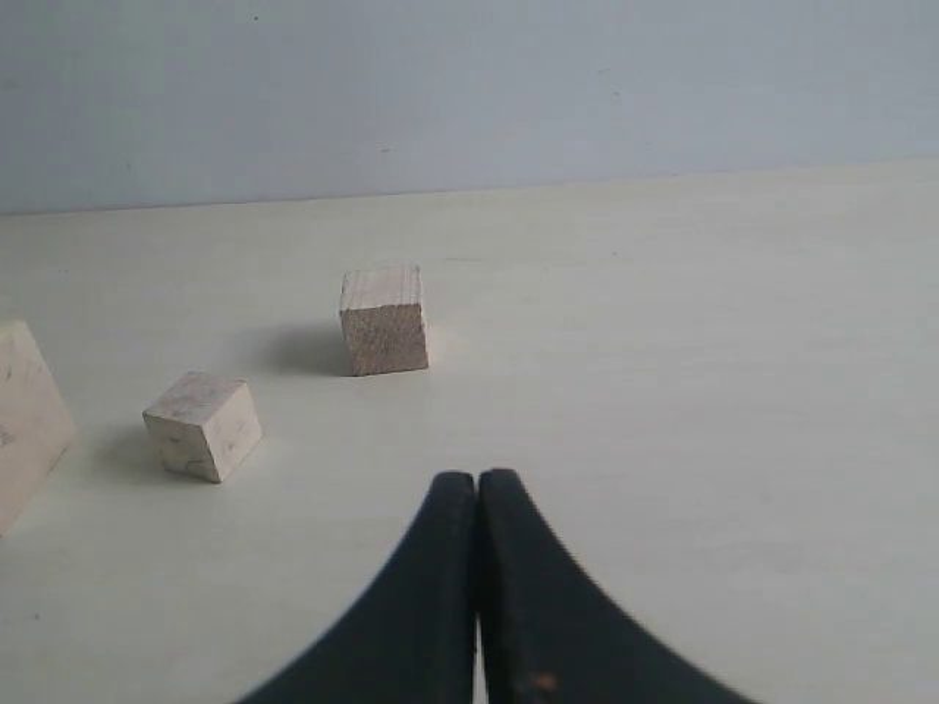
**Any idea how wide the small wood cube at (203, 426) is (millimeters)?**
60 millimeters.

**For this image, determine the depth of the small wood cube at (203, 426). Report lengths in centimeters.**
36.4 centimeters.

